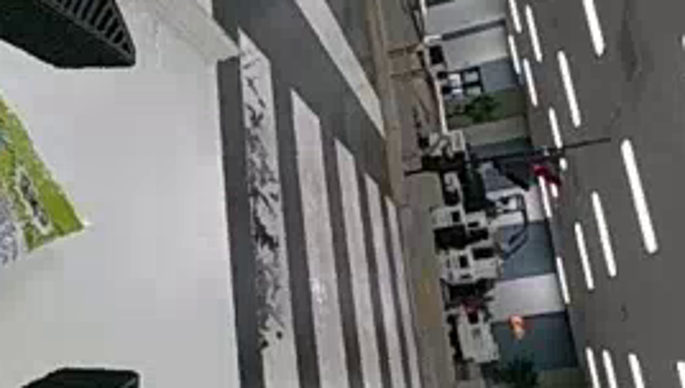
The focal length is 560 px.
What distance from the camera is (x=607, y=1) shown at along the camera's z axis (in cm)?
613.8

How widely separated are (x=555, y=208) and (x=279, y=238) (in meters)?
10.970

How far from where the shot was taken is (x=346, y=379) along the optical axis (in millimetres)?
3546

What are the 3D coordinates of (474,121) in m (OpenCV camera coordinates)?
(3.556, -1.964, 15.142)

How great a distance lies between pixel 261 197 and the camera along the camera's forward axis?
2.799m

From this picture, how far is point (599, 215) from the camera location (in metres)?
8.316

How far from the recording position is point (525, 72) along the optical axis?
536.53 inches

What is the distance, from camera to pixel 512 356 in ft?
44.940

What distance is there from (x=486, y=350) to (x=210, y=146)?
9214 millimetres

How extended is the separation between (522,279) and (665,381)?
26.397ft

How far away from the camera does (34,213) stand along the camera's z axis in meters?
0.354

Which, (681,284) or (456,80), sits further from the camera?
(456,80)

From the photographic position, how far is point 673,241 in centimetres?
523.4

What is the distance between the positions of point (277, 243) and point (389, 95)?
4654 millimetres

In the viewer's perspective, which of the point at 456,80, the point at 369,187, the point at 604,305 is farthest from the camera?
the point at 456,80

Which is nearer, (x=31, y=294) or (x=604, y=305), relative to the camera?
(x=31, y=294)

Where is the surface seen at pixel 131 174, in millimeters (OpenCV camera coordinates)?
(-202, -18, 531)

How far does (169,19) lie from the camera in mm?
652

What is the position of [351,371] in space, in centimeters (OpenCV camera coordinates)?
(5.9, 120.1, 370.4)

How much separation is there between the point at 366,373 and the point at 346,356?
0.529 meters

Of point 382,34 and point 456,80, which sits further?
point 456,80

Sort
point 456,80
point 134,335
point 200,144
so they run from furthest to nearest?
1. point 456,80
2. point 200,144
3. point 134,335

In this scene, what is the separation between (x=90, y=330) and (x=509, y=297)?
48.183ft
